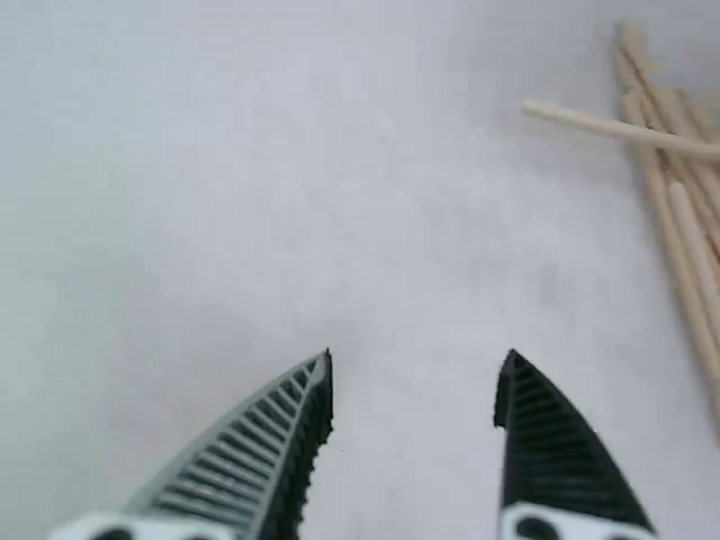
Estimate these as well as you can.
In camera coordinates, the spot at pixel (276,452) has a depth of 0.09 m.
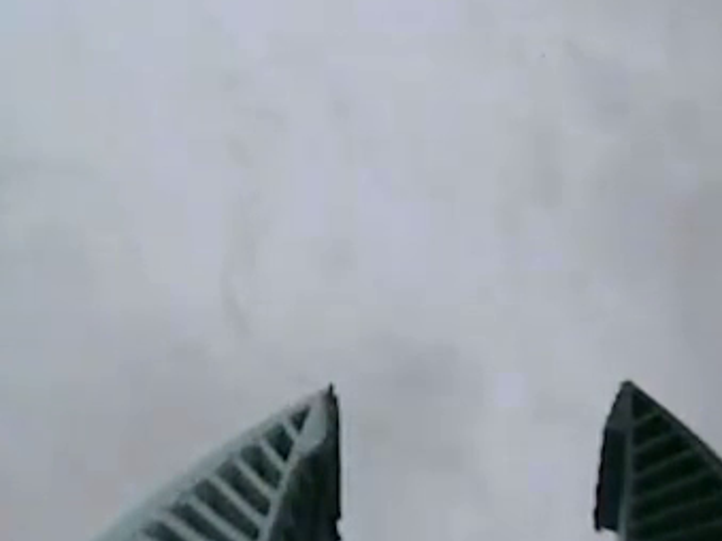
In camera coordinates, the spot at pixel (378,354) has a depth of 0.17 m.
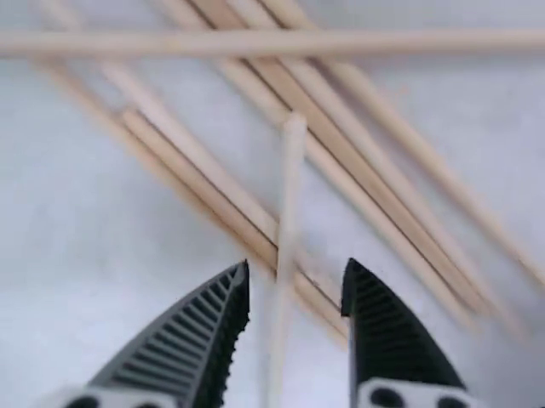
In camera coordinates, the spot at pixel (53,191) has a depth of 0.12 m.
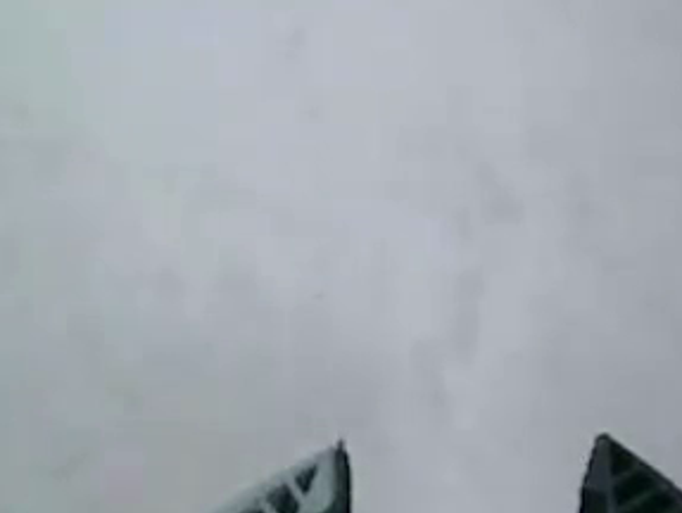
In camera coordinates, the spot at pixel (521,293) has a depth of 0.19 m.
